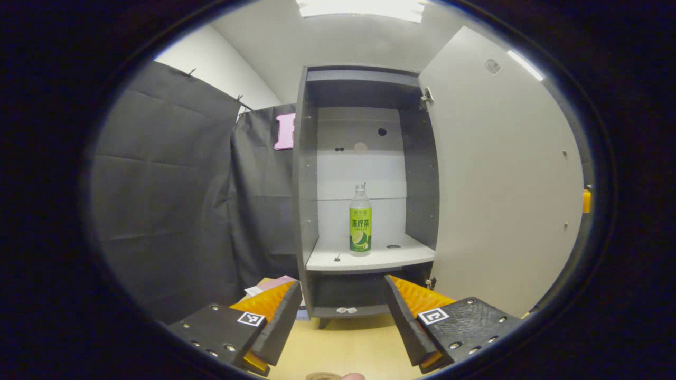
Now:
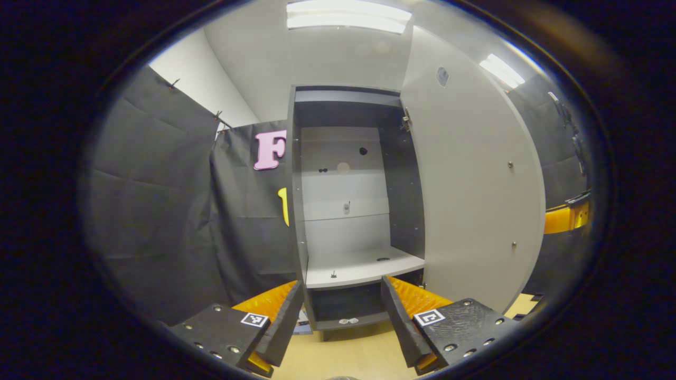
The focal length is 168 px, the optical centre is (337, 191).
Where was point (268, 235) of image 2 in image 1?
[283, 214]
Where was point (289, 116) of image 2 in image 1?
[300, 95]
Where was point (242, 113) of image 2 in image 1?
[264, 96]
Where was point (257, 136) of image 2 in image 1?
[278, 117]
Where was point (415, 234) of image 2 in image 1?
[430, 222]
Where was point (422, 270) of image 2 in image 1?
[432, 263]
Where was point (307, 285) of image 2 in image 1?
[308, 267]
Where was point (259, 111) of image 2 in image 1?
[281, 94]
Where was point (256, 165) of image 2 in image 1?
[276, 146]
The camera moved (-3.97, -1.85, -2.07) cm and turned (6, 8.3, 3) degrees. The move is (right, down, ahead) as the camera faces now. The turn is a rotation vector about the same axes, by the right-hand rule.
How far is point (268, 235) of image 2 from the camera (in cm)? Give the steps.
Match in image 1: (283, 214)
Lens distortion: too large to triangulate
Estimated depth: about 94.1 cm
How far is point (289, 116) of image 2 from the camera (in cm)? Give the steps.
Match in image 1: (300, 95)
Lens distortion: too large to triangulate
Estimated depth: about 43.0 cm
